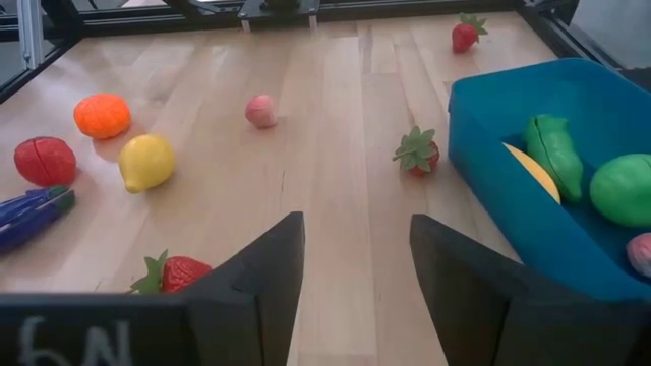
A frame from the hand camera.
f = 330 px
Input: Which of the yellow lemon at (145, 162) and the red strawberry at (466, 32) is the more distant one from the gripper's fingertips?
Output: the red strawberry
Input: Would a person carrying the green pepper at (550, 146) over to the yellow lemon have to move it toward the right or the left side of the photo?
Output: left
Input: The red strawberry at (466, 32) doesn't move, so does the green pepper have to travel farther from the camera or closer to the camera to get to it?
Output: farther
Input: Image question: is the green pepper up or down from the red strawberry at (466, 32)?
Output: down
